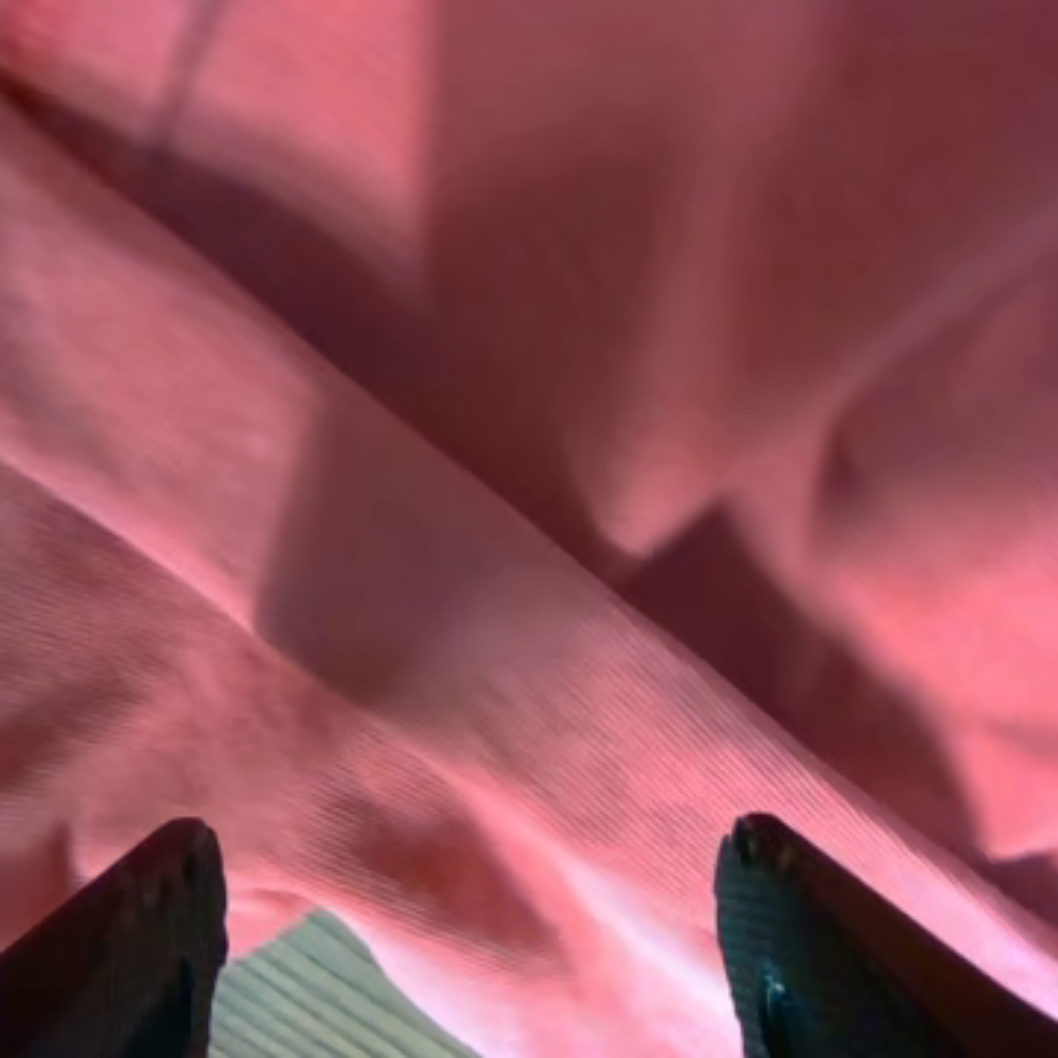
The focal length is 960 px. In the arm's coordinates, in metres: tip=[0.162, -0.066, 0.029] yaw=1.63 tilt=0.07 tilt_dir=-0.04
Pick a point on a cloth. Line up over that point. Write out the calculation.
Cloth: pixel (318, 474)
Going straight down, the gripper lands at: (465, 726)
Offset right in the image ~ -0.017 m
Offset up in the image ~ 0.029 m
Image right, in the arm's axes = (cos(yaw), sin(yaw)) = (cos(1.63), sin(1.63)) = (-0.059, 0.998)
Image up, in the arm's axes = (-sin(yaw), cos(yaw)) = (-0.998, -0.059)
Move = offset right * image right + offset up * image up = -0.017 * (-0.059, 0.998) + 0.029 * (-0.998, -0.059) = (-0.028, -0.019) m
New position = tip + move = (0.162, -0.066) + (-0.028, -0.019) = (0.134, -0.085) m
Distance to move = sqrt((-0.028)**2 + (-0.019)**2) = 0.034 m
Already lined up (within 0.02 m)? 0.034 >= 0.02, so no
